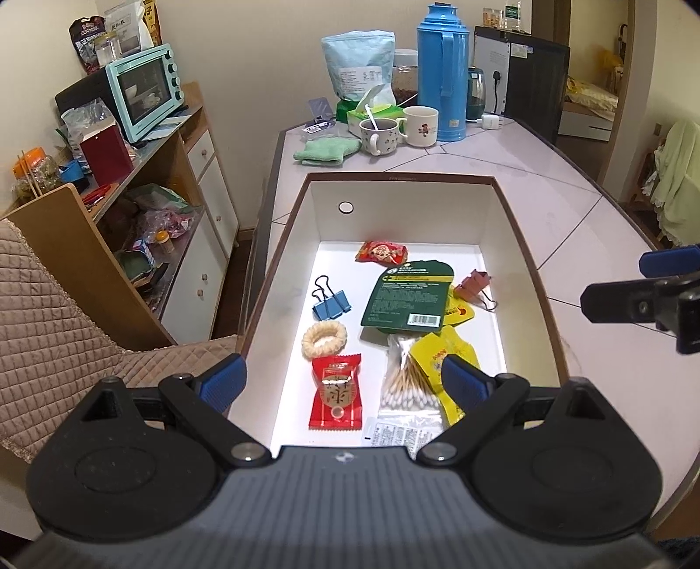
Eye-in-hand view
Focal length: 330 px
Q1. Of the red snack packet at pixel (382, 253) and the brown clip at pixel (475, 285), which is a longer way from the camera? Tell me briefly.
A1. The red snack packet, I'd say.

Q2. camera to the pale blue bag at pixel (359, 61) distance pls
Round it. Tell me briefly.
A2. 72 cm, roughly.

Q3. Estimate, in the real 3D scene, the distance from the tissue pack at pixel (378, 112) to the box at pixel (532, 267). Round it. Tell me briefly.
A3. 61 cm or so.

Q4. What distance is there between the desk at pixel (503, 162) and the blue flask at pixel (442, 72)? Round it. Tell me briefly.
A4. Roughly 25 cm.

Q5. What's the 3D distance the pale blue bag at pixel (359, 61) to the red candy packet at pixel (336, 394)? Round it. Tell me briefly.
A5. Looks like 80 cm.

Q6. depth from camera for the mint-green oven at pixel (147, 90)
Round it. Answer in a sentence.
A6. The camera is 87 cm from the mint-green oven at pixel (147, 90).

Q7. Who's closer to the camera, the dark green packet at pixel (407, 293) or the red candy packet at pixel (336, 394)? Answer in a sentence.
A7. The nearer one is the red candy packet.

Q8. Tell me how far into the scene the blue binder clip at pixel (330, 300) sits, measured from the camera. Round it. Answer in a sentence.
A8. The camera is 39 cm from the blue binder clip at pixel (330, 300).

